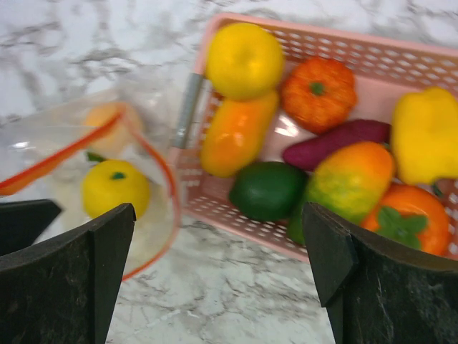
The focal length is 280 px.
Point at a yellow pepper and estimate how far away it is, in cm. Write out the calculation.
Location: (425, 118)
Opposite edges: (424, 90), (424, 183)
Size in pixels = 183 − 90 = 93 px
Real size ≈ 8.7 cm
Depth = focal length × real size ÷ size in pixels = 280 × 8.7 ÷ 93 = 26.2 cm
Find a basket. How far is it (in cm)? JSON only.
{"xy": [390, 68], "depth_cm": 28.5}
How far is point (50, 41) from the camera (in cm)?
44.1
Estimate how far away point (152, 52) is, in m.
0.394
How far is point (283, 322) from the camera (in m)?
0.362
